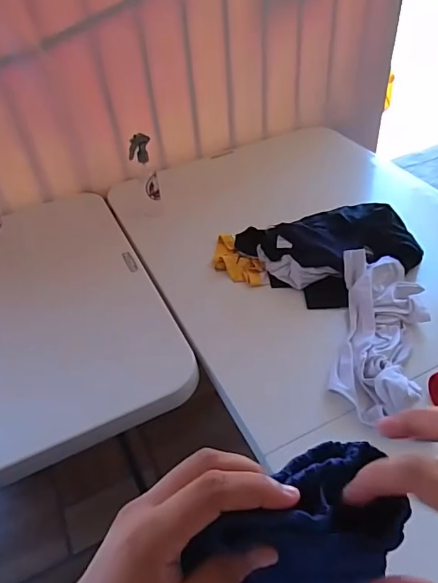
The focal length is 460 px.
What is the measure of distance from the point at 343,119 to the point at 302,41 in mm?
297

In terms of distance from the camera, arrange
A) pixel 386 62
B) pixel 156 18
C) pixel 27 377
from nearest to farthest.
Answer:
pixel 156 18 → pixel 386 62 → pixel 27 377

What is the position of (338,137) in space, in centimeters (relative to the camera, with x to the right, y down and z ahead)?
(40.4, -51.9, 153.7)

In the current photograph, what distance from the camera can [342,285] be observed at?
89.5cm

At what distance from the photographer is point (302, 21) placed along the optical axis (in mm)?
1287

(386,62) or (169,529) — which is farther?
(386,62)

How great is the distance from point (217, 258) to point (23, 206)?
61.3 centimetres

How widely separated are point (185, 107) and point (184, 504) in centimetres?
125.3

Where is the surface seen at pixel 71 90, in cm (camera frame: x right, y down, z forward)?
(-36.6, -49.9, 112.9)

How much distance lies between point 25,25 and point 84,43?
13.5cm

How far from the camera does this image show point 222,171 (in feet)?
4.756

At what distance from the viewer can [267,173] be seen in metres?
1.515

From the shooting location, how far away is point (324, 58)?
1.376 meters

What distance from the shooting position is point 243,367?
3.020 feet

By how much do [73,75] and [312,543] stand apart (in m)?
1.170

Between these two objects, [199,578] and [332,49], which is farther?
[332,49]

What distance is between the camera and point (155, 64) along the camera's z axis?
118.6 cm

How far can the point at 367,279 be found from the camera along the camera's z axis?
2.833 ft

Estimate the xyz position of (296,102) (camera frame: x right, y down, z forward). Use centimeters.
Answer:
(24.3, -59.2, 142.7)

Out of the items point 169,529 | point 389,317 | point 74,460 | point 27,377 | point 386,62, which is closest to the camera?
point 169,529

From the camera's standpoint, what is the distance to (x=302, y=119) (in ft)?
4.803

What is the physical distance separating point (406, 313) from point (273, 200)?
82.2cm

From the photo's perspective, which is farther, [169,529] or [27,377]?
[27,377]
